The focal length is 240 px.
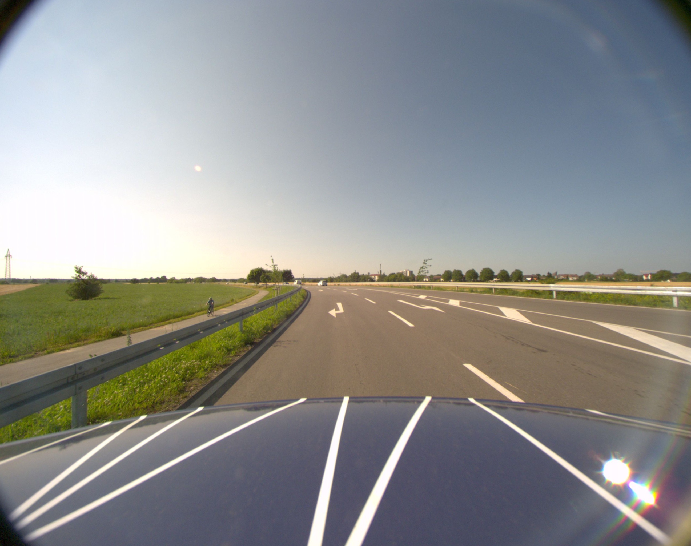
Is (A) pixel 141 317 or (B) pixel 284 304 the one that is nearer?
(B) pixel 284 304

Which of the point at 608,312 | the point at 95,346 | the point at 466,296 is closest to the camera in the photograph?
the point at 608,312

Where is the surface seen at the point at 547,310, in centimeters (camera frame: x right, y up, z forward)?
(802, -139, 968)

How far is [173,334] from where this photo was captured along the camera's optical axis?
14.1m

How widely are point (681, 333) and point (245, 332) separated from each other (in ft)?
35.2

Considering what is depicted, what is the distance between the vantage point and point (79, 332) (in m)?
12.7

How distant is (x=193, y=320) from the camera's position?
19.9 meters

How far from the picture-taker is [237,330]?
23.5ft

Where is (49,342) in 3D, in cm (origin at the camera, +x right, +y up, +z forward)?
(-1379, -308, 1124)

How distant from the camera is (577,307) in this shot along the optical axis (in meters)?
10.4

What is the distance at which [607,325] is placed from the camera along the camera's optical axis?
6.99 m

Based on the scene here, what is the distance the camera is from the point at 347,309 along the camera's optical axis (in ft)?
39.6

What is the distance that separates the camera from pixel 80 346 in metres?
11.4

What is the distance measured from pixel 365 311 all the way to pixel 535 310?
696cm

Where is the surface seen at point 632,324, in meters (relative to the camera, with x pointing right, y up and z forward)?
(8.30, -1.42, 7.04)

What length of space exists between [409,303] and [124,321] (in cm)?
1896

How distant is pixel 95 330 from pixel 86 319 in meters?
8.06

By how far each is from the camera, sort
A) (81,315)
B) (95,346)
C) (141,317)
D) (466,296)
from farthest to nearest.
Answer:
(81,315) → (141,317) → (466,296) → (95,346)

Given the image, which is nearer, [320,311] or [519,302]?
[320,311]

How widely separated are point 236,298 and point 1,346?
34.1m

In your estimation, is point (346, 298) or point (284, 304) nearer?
point (284, 304)

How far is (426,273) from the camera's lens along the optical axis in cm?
3571

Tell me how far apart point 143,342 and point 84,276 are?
53.3 m
